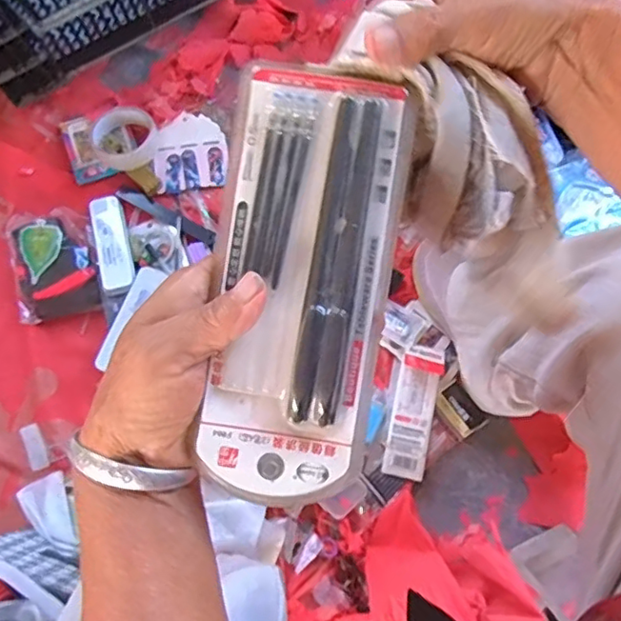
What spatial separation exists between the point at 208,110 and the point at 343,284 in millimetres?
647

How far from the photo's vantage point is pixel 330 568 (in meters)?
0.684

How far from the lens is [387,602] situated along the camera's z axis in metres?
0.616

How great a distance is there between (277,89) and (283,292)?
3.53 inches

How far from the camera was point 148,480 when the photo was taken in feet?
0.829

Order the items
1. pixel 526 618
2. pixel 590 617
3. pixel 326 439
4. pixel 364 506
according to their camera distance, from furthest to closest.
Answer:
pixel 364 506 > pixel 526 618 > pixel 590 617 > pixel 326 439

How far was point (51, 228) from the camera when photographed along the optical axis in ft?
2.503

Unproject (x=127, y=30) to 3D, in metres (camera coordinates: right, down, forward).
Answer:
(-0.249, -0.380, 0.786)

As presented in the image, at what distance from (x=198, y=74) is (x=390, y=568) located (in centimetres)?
68.4

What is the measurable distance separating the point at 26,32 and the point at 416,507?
0.745 m

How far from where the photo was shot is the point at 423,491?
724 mm

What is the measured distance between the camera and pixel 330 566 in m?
0.684

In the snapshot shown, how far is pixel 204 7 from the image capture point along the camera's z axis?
81.9 centimetres

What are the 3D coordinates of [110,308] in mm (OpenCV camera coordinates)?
(-255, -3, 741)

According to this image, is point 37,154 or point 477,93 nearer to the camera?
point 477,93

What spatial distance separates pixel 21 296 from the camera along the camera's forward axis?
2.437 feet

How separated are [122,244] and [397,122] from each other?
0.580m

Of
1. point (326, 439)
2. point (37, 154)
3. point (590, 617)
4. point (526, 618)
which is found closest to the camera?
point (326, 439)

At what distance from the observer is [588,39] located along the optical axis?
26.4 centimetres

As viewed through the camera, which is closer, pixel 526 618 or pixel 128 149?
pixel 526 618

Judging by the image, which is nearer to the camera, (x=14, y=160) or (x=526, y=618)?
(x=526, y=618)

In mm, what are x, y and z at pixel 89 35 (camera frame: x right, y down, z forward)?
(-288, -357, 755)

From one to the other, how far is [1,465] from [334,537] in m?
0.420
